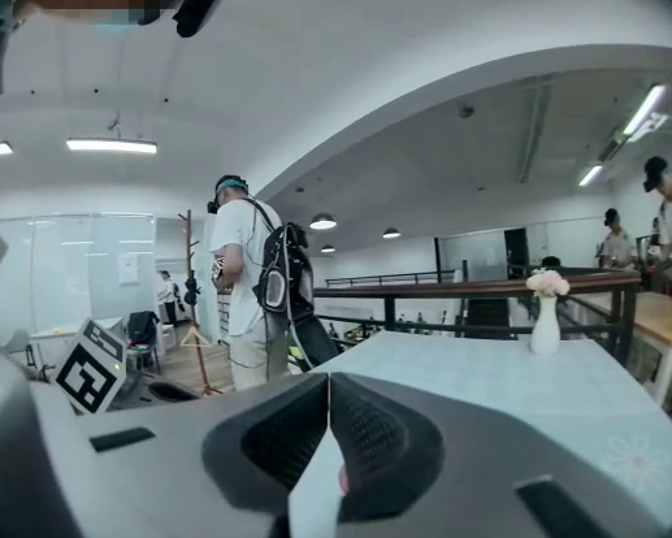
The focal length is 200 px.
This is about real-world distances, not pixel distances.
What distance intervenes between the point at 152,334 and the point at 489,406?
3.011m

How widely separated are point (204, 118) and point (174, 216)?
1688 millimetres

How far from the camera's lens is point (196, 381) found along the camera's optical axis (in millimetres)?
1760

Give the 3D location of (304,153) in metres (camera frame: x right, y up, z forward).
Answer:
(-0.267, 1.013, 1.576)

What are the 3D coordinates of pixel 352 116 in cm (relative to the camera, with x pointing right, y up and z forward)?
(12.9, 111.0, 122.6)

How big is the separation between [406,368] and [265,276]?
2.131 ft

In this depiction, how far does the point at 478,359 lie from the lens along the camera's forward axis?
492 mm

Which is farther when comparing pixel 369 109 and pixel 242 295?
pixel 369 109

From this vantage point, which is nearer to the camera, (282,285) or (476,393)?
(476,393)

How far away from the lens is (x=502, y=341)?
1.878ft

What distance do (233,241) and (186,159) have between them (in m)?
3.433

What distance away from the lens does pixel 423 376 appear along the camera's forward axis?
469 millimetres

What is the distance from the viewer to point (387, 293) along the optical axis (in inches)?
44.66

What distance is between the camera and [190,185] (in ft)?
9.699

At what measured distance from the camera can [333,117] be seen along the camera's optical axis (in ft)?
4.469

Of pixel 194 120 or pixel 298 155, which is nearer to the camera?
pixel 298 155

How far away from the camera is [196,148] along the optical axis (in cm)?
268.1
